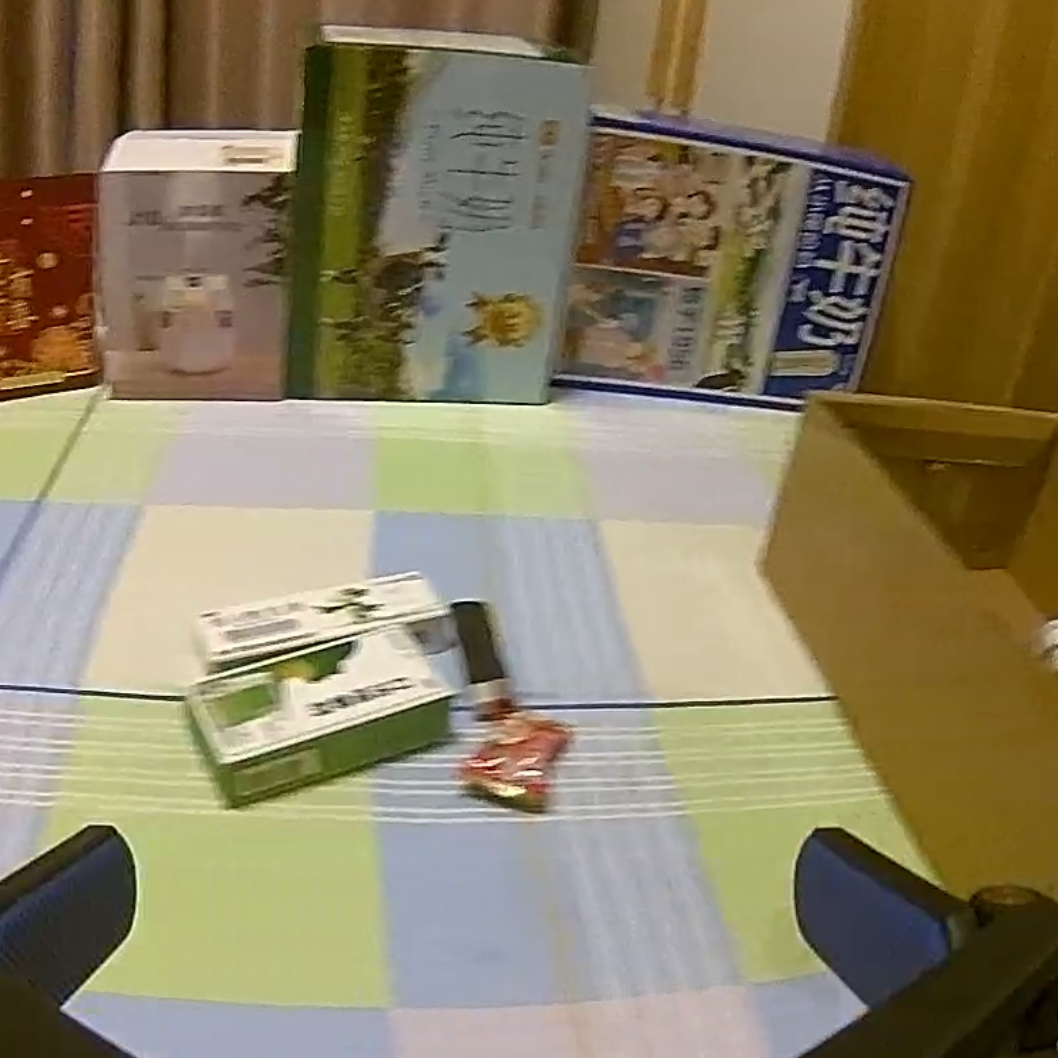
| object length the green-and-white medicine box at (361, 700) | 11.7 centimeters. |
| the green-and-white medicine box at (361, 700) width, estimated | 6.3 centimeters. |
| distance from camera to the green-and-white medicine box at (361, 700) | 45.8 centimeters. |
